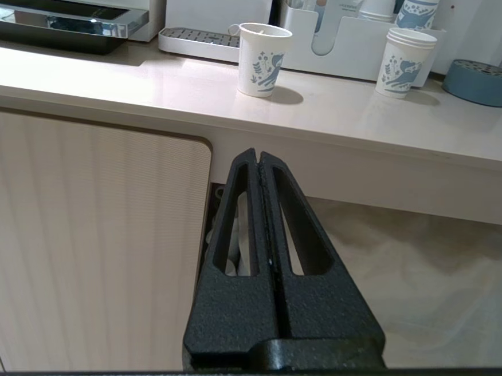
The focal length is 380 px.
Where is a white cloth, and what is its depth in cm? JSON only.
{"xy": [458, 278], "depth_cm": 74.1}
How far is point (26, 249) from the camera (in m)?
0.610
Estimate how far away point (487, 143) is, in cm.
52.1
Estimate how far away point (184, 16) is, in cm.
69.6
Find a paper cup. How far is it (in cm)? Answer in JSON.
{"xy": [264, 38], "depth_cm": 48.7}
